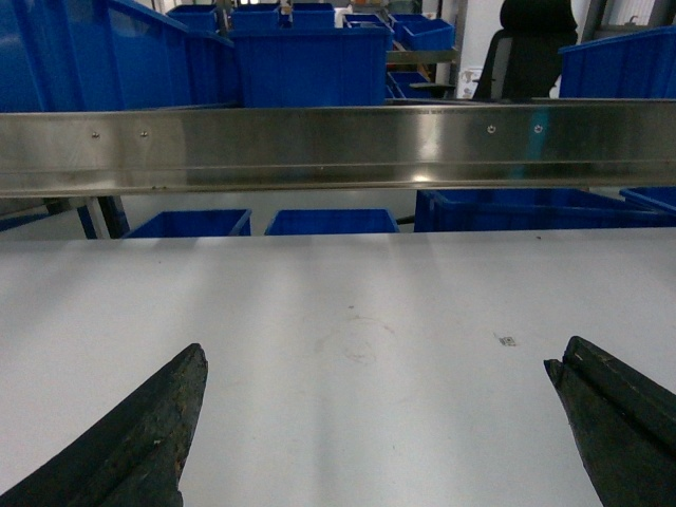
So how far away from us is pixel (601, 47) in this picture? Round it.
Around 108 centimetres.
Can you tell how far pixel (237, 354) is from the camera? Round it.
Depth: 40 centimetres.
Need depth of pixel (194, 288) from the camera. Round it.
I'd say 49 centimetres.
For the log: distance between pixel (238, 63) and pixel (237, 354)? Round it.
The distance is about 74 centimetres.
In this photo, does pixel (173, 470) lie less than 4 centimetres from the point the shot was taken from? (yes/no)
No
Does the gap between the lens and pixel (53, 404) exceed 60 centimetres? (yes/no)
No
